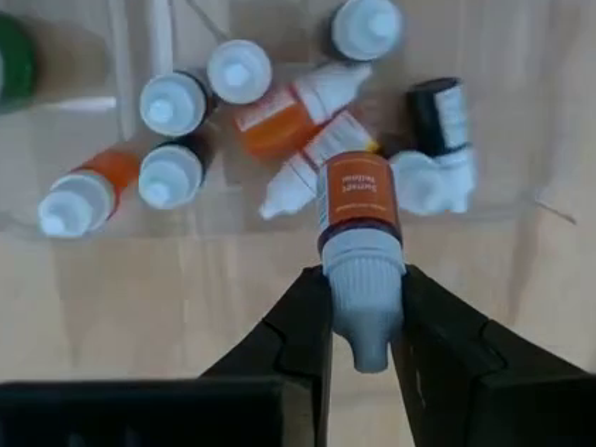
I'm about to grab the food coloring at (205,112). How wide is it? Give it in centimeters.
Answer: 2.2cm
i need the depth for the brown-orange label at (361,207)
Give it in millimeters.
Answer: 101mm
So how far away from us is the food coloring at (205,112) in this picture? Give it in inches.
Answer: 6.4in
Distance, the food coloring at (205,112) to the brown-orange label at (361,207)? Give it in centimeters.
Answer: 8.5cm
